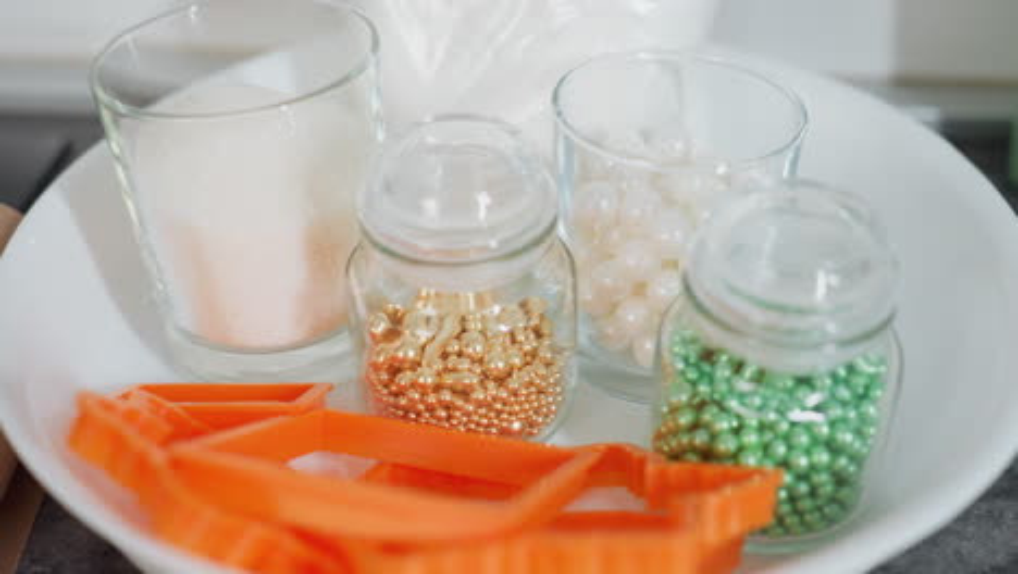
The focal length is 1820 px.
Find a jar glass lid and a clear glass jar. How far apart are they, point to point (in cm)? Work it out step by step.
Jar glass lid: pixel (797, 266), depth: about 40.5 cm
Clear glass jar: pixel (784, 353), depth: about 40.2 cm
Gap across the image: about 1.9 cm
Depth gap = 40.5 - 40.2 = 0.3 cm
Straight-line distance = sqrt(gap across the image^2 + depth gap^2) = sqrt(1.9^2 + 0.3^2) = 1.9 cm
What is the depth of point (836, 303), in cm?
39.8
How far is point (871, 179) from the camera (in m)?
0.533
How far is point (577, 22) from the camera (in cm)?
51.0
